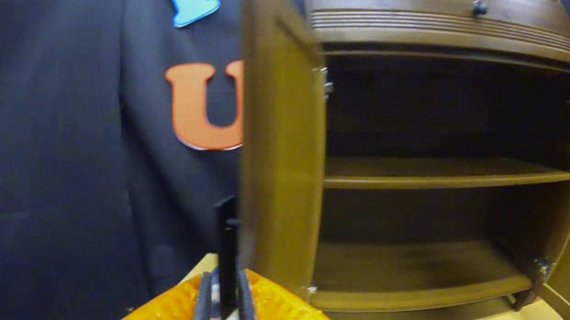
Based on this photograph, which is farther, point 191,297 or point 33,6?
point 33,6

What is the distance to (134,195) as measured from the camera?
817 mm

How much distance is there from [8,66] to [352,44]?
0.709m

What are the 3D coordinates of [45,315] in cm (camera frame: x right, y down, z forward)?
(-60.2, 50.2, 47.8)

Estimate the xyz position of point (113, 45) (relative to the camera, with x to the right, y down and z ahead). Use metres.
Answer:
(-0.473, -0.369, 0.664)

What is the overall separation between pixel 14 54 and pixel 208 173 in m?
0.663

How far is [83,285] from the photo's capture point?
0.599m

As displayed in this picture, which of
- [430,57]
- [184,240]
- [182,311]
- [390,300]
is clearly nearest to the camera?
[182,311]

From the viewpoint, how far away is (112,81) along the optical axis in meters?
0.675

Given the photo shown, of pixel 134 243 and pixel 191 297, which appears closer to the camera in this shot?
pixel 191 297

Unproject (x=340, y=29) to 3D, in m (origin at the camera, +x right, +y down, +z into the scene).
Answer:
(0.085, -0.203, 0.369)

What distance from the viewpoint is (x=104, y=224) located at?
26.38 inches

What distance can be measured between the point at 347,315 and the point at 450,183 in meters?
0.311

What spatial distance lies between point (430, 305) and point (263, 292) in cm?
48.6

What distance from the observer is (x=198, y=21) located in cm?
77.7

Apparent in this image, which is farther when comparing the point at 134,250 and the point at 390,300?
the point at 134,250

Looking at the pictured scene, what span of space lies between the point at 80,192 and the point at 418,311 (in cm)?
81.8

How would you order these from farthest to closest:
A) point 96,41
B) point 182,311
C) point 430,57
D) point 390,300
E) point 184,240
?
1. point 184,240
2. point 96,41
3. point 390,300
4. point 430,57
5. point 182,311

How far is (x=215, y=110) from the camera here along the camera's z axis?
807mm

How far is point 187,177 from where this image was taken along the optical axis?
844mm

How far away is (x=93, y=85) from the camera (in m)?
0.621

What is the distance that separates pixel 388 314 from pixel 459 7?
23.20 inches

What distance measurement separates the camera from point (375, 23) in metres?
0.364
